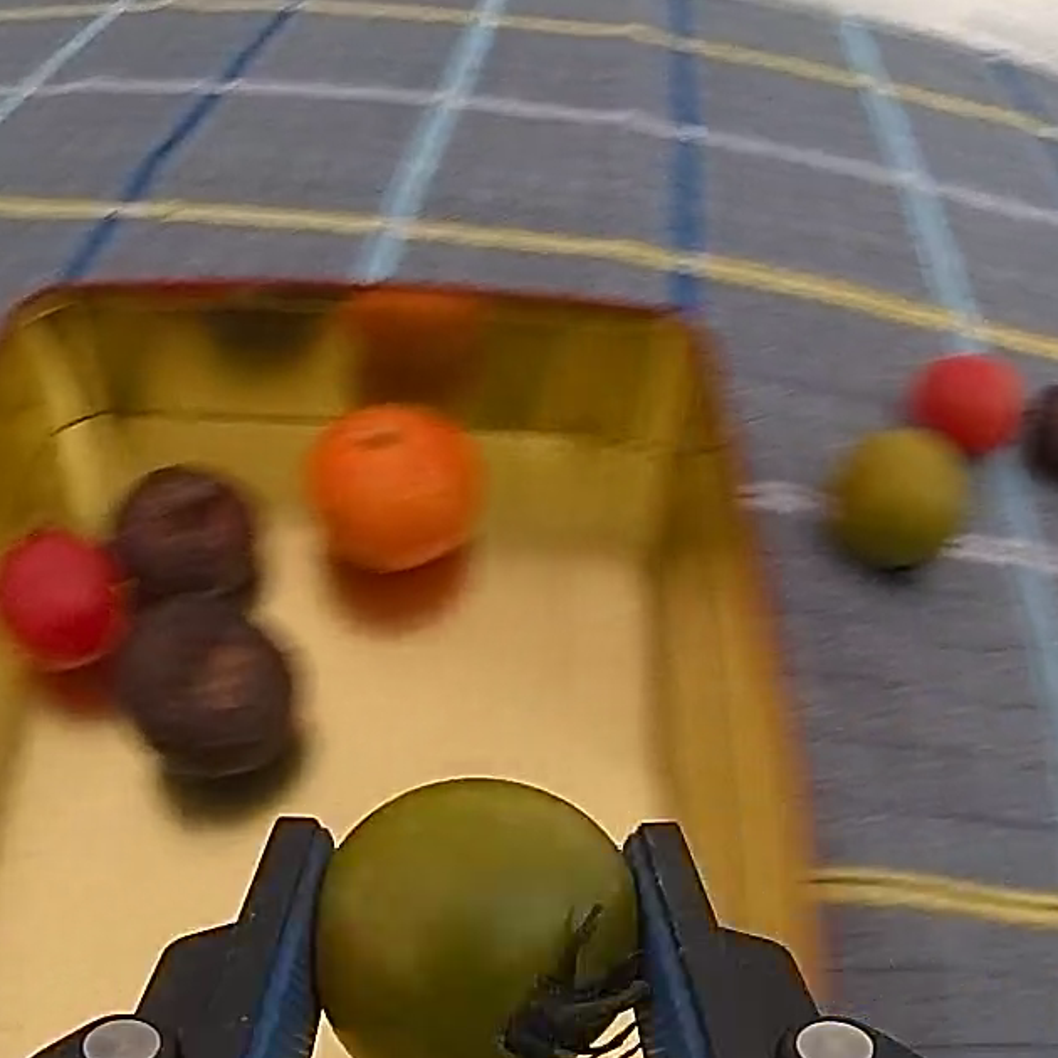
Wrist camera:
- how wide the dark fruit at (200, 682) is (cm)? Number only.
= 3.3
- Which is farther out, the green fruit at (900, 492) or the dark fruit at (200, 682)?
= green fruit
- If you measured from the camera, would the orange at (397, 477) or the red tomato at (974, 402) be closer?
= orange
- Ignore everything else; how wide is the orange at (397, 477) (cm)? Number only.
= 4.1
